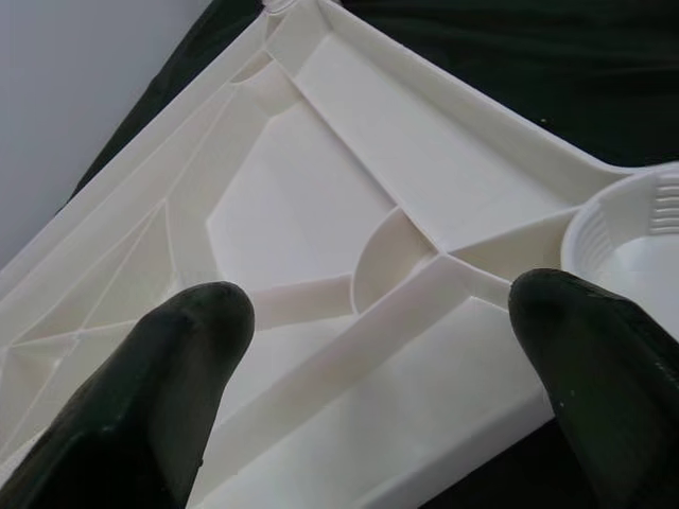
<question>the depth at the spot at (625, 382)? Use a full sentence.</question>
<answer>From the viewpoint of this photo, the spot at (625, 382) is 6.4 centimetres away.</answer>
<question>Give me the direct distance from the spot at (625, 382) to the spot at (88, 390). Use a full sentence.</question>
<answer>The vector from the spot at (625, 382) to the spot at (88, 390) has a length of 7.8 centimetres.</answer>
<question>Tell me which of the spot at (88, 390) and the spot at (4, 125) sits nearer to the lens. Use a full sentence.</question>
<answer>Of the spot at (88, 390) and the spot at (4, 125), the camera is closer to the spot at (88, 390).</answer>
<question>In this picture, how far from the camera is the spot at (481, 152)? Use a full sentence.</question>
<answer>The distance from the camera to the spot at (481, 152) comes out to 17.2 centimetres.</answer>
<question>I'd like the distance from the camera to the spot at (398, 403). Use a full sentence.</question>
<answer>In camera coordinates, the spot at (398, 403) has a depth of 14.2 centimetres.</answer>
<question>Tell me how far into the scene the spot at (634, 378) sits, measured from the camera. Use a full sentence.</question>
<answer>The range from the camera to the spot at (634, 378) is 6.2 centimetres.</answer>
